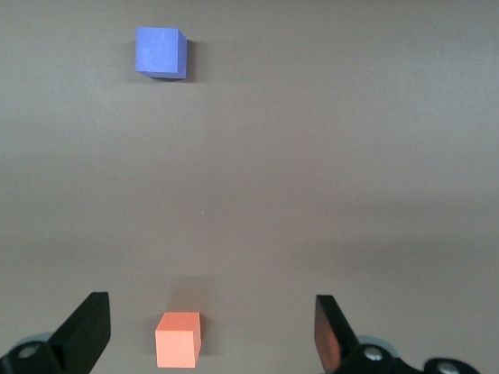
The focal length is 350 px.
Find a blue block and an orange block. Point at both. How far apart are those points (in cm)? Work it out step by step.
Blue block: pixel (161, 46), depth ≈ 48.3 cm
Orange block: pixel (177, 332), depth ≈ 54.3 cm
Difference across the image ≈ 42.6 cm
Depth difference = 54.3 - 48.3 = 6.0 cm
Distance = √(difference across the image² + depth difference²) = √(42.6² + 6.0²) = 43.0 cm
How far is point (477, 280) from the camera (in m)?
0.568
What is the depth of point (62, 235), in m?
0.589
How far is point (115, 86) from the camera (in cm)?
55.3
